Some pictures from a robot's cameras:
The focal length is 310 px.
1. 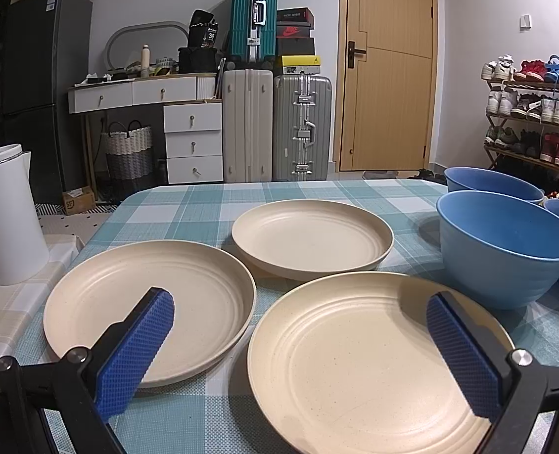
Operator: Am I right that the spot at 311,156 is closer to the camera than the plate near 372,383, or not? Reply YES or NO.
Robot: NO.
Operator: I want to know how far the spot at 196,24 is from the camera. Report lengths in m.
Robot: 1.68 m.
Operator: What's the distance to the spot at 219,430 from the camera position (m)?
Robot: 0.16 m.
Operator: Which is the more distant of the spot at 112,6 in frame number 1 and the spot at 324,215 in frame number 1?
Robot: The spot at 112,6 in frame number 1.
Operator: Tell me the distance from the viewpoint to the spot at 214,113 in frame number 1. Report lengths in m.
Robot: 1.70 m.
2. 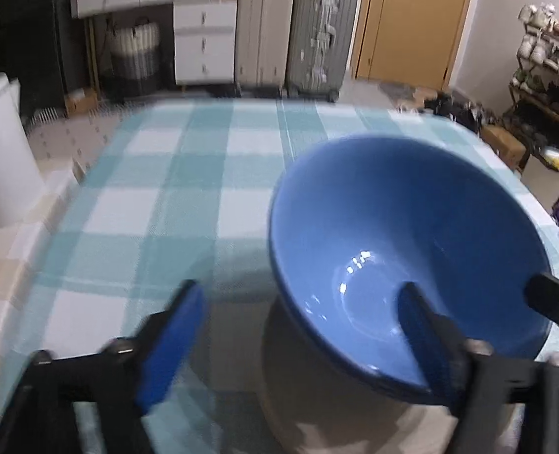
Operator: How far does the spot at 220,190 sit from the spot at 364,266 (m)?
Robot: 0.22 m.
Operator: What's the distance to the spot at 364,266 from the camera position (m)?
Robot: 0.22 m.
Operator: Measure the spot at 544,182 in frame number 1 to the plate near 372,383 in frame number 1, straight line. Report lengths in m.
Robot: 1.91 m.
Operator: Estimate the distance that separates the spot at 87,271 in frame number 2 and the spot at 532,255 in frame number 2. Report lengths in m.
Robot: 0.39 m.
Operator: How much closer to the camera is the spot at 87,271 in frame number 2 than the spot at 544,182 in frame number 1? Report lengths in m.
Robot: 1.01 m.
